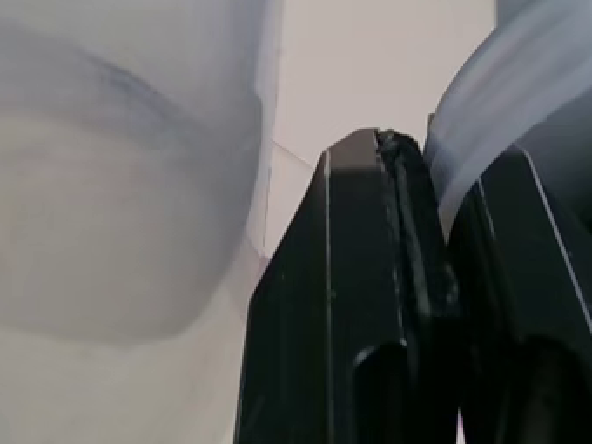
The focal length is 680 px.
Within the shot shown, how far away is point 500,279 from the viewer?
60 mm

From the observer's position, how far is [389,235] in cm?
6.4

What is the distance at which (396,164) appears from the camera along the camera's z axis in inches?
2.86

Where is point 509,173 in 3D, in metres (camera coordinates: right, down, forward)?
(0.022, -0.005, 0.068)

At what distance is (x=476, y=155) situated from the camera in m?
0.071

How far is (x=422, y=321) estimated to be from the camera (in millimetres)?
61

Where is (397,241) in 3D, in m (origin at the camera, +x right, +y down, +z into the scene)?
(0.010, 0.002, 0.065)

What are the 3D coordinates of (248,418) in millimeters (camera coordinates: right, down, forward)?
(-4, 16, 58)

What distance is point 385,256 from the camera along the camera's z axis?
63mm

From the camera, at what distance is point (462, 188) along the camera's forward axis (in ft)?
0.226

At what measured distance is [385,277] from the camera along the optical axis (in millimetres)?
61

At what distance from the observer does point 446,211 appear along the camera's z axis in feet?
0.226
